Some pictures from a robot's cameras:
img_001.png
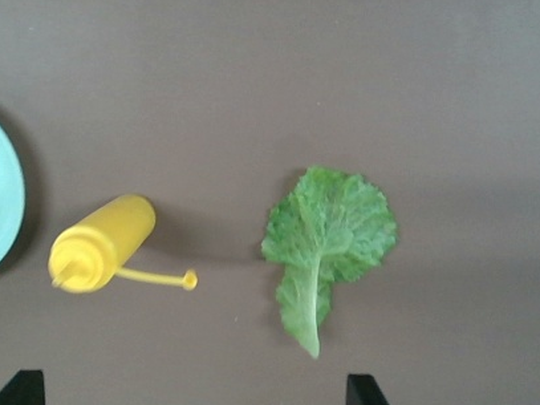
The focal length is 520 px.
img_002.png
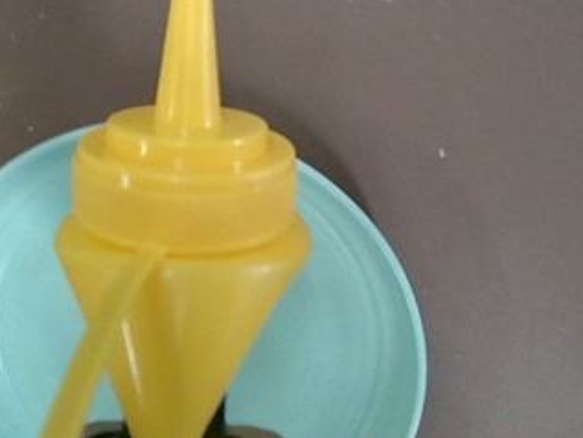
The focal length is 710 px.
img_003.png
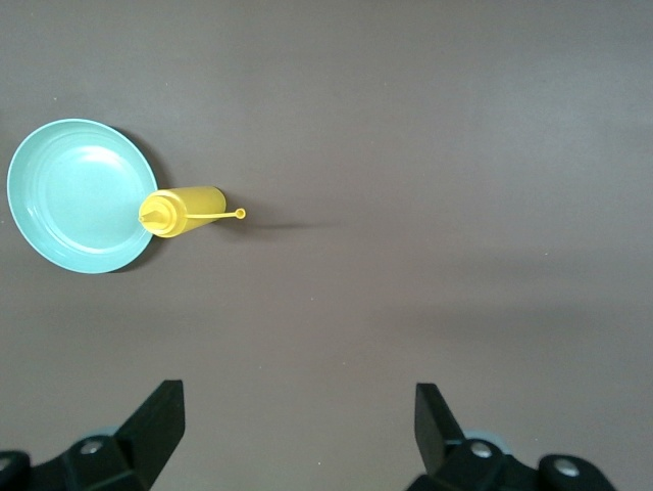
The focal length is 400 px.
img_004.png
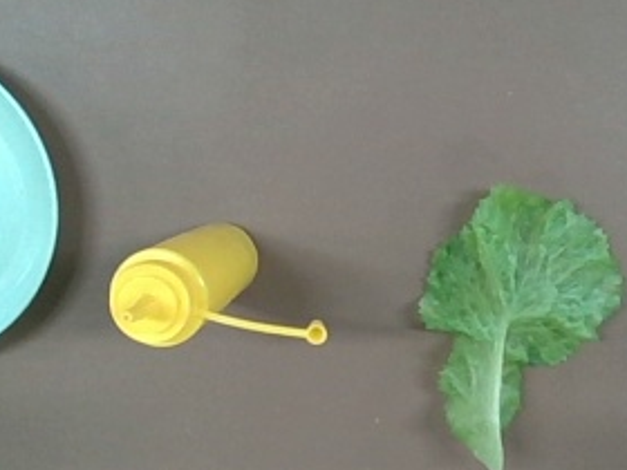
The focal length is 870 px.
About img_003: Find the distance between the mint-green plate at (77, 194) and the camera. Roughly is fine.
Roughly 52cm
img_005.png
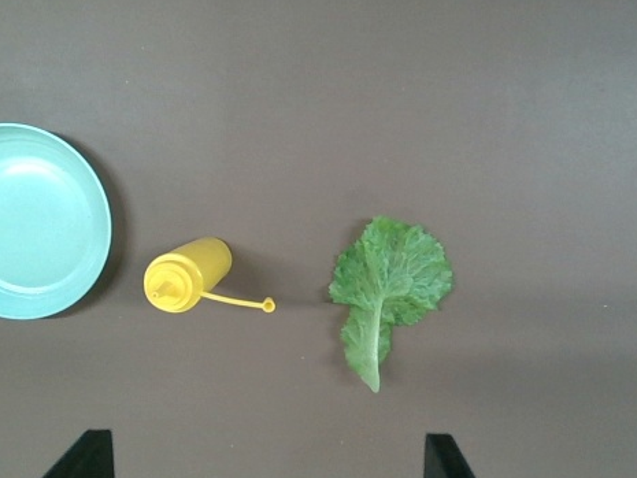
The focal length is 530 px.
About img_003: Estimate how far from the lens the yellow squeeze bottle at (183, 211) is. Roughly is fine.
Roughly 39cm
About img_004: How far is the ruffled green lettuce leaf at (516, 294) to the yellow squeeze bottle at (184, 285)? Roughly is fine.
Roughly 21cm
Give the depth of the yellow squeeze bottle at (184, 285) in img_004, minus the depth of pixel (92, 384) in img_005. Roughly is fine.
-16cm
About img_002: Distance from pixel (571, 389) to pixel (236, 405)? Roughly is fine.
Roughly 14cm
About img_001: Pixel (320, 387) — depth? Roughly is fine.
Roughly 53cm
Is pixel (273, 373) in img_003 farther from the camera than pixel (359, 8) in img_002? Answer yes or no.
Yes
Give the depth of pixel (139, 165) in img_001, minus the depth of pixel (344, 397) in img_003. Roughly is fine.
-10cm
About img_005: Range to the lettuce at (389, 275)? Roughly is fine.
Roughly 54cm
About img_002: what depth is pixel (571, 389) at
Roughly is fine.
Roughly 31cm
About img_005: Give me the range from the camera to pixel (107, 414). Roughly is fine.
Roughly 58cm
